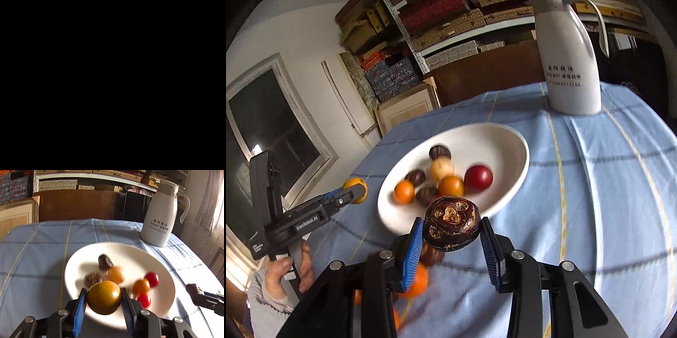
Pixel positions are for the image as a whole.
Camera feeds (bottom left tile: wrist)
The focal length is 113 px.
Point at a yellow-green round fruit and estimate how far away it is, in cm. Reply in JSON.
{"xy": [104, 297], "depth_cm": 10.2}
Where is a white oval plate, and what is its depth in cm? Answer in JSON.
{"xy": [160, 304], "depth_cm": 21.0}
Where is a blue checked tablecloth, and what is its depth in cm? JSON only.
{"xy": [22, 271], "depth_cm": 24.3}
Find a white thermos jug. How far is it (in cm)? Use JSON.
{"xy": [161, 214], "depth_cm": 38.7}
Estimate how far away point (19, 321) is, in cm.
14.8
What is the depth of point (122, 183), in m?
1.028
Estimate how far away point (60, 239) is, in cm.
39.0
